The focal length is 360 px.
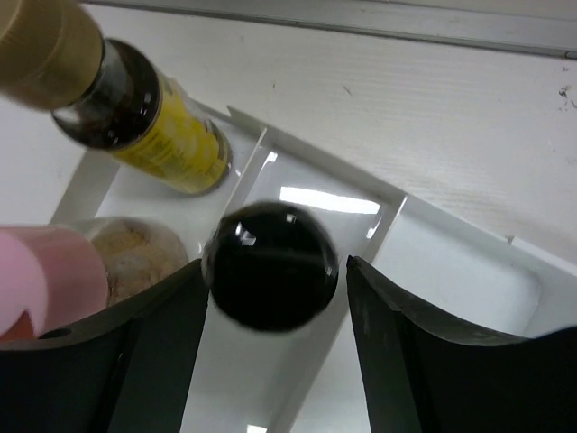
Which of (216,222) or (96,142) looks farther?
(216,222)

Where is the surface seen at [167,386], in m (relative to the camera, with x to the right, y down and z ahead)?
(-0.035, 0.047, 0.099)

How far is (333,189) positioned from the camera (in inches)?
8.39

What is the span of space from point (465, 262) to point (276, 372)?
5.05 inches

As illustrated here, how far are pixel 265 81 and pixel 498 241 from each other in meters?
0.160

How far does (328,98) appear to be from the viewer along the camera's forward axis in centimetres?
21.9

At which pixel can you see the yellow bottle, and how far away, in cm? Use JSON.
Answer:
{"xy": [150, 122], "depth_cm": 11.5}

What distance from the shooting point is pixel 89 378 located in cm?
6.2

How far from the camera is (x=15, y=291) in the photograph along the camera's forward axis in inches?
4.25

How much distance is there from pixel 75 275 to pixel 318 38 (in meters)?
0.190

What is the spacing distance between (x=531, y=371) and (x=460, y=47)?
9.14 inches

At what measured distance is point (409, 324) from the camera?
78 millimetres

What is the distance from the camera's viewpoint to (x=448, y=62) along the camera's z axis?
0.715ft

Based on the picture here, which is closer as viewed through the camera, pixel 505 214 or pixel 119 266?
pixel 119 266

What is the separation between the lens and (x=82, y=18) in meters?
0.082

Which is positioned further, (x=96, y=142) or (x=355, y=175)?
(x=355, y=175)

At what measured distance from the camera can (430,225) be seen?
8.09 inches

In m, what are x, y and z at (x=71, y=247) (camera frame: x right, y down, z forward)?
(-0.078, 0.010, 0.127)
